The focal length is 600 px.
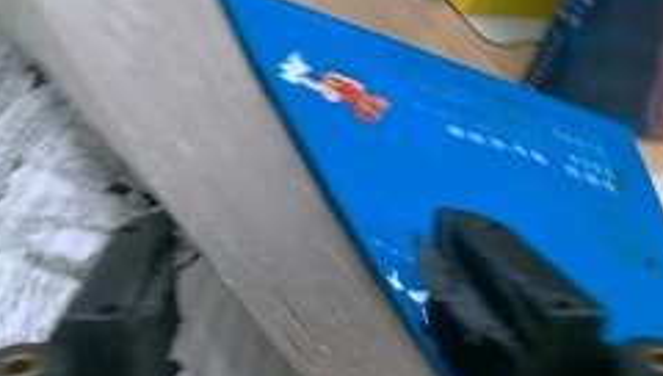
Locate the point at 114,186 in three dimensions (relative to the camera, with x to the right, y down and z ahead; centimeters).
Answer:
(-6.5, 0.0, 17.3)

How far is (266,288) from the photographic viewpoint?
0.288ft

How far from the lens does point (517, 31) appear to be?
1.011ft

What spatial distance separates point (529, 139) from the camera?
198 mm

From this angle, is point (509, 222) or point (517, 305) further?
point (509, 222)

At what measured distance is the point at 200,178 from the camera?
0.087m

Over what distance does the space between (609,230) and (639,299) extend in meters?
0.026

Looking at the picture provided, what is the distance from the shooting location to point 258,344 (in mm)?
154

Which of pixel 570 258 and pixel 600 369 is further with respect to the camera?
pixel 570 258

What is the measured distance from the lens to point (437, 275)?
96mm

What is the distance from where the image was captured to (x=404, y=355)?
9.0 cm

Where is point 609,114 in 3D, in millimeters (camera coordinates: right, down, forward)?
(113, -30, 266)

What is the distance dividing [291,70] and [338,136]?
0.029m

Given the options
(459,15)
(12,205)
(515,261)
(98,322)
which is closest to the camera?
(98,322)

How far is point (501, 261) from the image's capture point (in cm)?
8.7

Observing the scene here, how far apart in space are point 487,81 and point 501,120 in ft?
0.067

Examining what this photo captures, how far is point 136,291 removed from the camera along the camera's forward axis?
7.3 centimetres

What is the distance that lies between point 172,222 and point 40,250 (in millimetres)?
79

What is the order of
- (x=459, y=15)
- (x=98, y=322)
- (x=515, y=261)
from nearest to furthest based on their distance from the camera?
1. (x=98, y=322)
2. (x=515, y=261)
3. (x=459, y=15)

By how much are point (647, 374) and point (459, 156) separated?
11.6 cm

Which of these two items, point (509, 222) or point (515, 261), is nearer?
point (515, 261)

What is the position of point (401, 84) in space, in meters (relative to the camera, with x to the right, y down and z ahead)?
(0.021, -0.033, 0.196)
